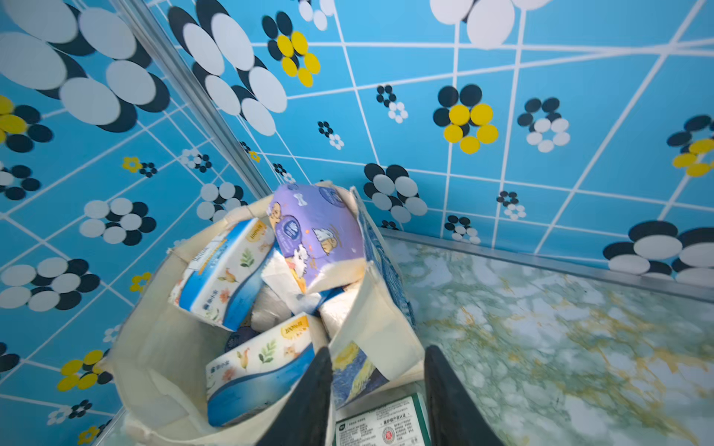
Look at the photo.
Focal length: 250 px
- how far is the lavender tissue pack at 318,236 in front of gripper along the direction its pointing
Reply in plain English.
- The gripper's remaining advance to be level with the lavender tissue pack at 318,236 is 19.4 cm.
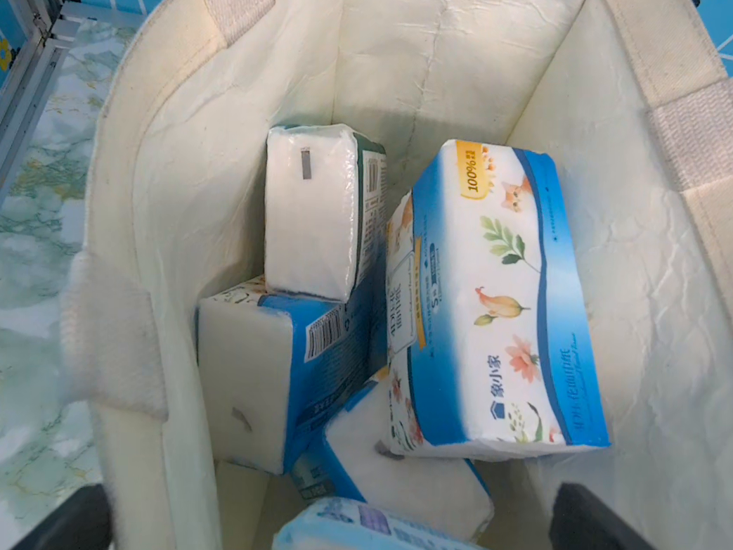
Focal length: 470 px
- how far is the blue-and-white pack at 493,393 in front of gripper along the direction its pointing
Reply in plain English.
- The gripper's remaining advance to be level with the blue-and-white pack at 493,393 is 8.0 cm.
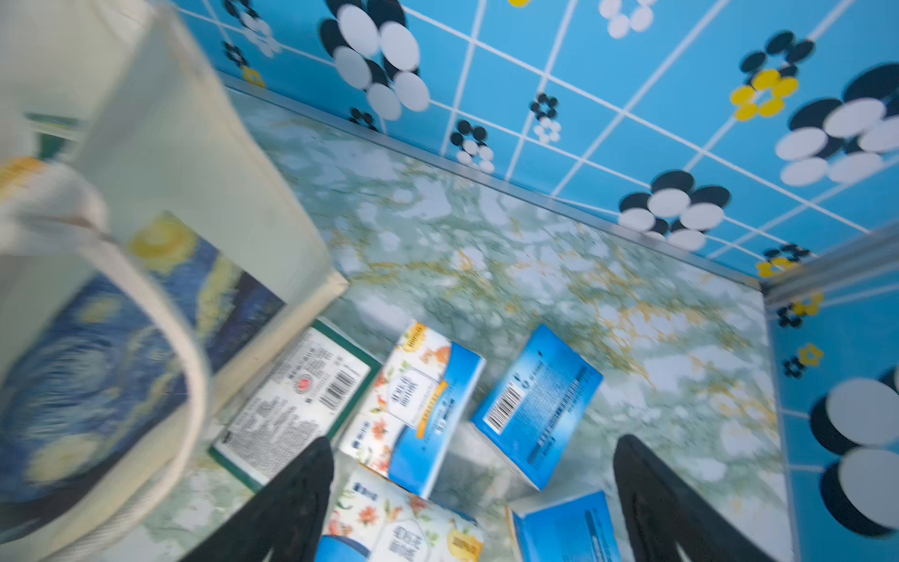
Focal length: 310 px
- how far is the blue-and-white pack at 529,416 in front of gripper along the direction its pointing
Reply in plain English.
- The gripper's remaining advance to be level with the blue-and-white pack at 529,416 is 16.9 cm.
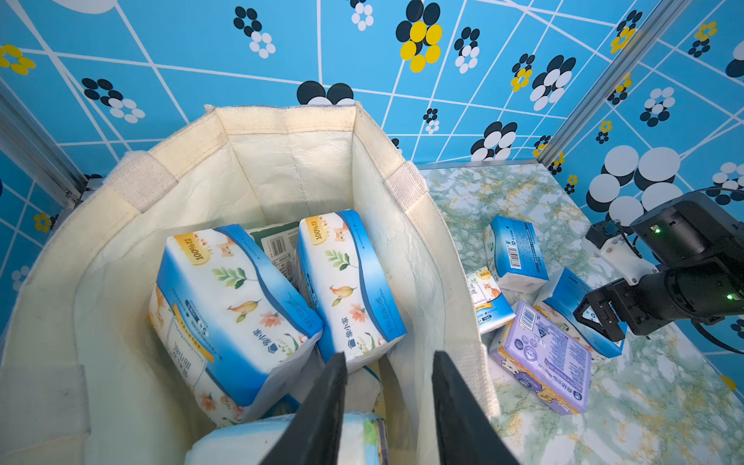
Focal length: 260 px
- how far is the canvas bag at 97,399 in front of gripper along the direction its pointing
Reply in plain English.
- The gripper's remaining advance to be level with the canvas bag at 97,399 is 2.5 cm.
